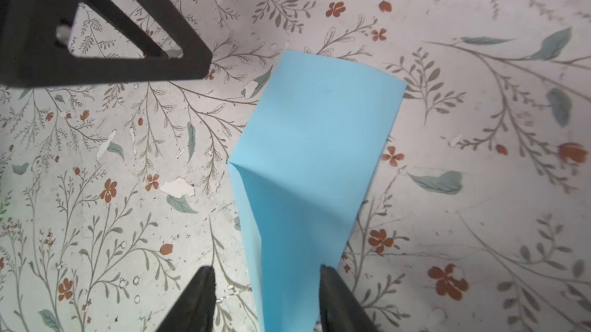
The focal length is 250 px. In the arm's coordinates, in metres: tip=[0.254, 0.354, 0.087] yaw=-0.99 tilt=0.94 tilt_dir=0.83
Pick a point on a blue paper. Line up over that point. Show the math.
Blue paper: at (309, 146)
Spot straight below the gripper: (300, 273)
Offset right in the image: about 0.012 m
Offset up in the image: about 0.077 m
Image right, in the arm's axes = (cos(yaw), sin(yaw)) = (cos(-0.99), sin(-0.99)) = (0.549, -0.836)
Image up, in the arm's axes = (-sin(yaw), cos(yaw)) = (0.836, 0.549)
Move = offset right * image right + offset up * image up = 0.012 * (0.549, -0.836) + 0.077 * (0.836, 0.549) = (0.071, 0.032) m
New position = tip + move = (0.254, 0.354) + (0.071, 0.032) = (0.325, 0.386) m
Length of the move = sqrt(0.071^2 + 0.032^2) = 0.078 m
Already lined up (within 0.02 m)? 0.078 >= 0.02, so no
